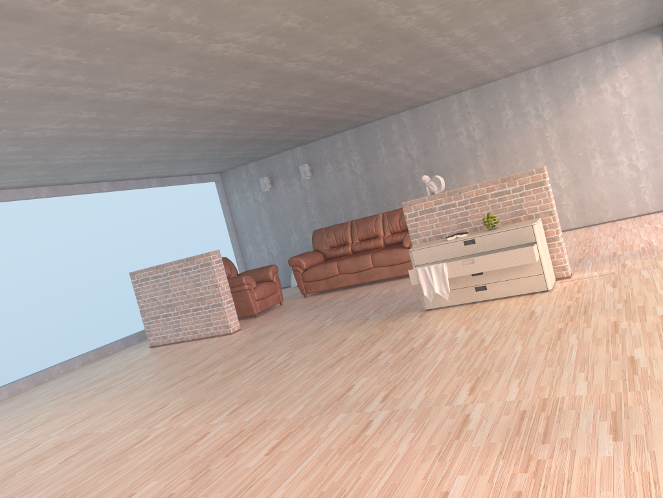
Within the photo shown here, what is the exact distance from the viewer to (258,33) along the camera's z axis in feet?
13.2

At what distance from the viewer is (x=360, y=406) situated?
3321mm

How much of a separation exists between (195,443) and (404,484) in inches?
62.5

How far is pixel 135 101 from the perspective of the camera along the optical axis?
4904 millimetres

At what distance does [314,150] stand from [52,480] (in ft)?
25.1

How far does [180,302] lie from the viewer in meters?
7.41

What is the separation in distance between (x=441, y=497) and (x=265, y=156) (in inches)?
353

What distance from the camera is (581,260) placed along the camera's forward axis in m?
6.03

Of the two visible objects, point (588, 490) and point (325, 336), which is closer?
point (588, 490)

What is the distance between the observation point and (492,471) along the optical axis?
2.20m

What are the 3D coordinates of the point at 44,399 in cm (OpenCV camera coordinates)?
(-302, 158, 604)

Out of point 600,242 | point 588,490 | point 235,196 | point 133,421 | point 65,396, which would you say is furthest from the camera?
point 235,196

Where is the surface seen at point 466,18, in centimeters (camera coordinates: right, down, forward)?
(117, -200, 499)

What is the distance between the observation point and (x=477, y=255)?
5.32 metres

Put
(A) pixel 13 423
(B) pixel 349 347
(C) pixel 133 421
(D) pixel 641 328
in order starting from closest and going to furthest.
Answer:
(D) pixel 641 328 < (C) pixel 133 421 < (B) pixel 349 347 < (A) pixel 13 423

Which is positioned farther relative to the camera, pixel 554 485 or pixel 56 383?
pixel 56 383

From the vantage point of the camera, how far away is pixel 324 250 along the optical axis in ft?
30.5

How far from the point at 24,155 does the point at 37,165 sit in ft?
2.03

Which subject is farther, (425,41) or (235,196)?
(235,196)

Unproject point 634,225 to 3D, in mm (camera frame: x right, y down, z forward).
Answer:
(3957, -308, 7490)

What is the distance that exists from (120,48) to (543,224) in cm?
385

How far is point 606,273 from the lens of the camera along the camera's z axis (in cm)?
511

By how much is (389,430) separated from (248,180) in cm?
863
